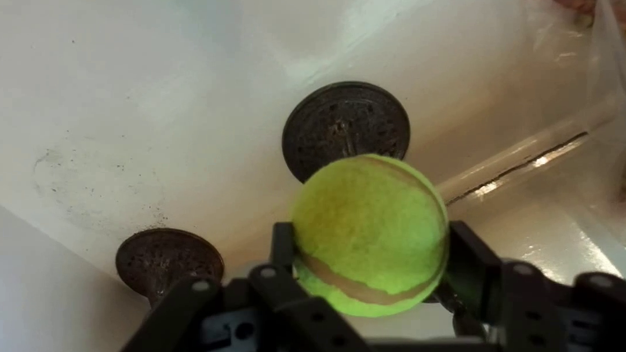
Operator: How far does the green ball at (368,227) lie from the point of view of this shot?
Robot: 13.8 centimeters
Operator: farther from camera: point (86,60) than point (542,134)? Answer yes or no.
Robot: No
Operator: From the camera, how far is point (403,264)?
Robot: 13.8 centimeters
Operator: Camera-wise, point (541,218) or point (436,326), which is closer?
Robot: Point (541,218)
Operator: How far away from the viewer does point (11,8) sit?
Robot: 23.7 centimeters
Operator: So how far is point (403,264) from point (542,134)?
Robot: 23.8 centimeters
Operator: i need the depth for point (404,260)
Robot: 13.8 centimeters
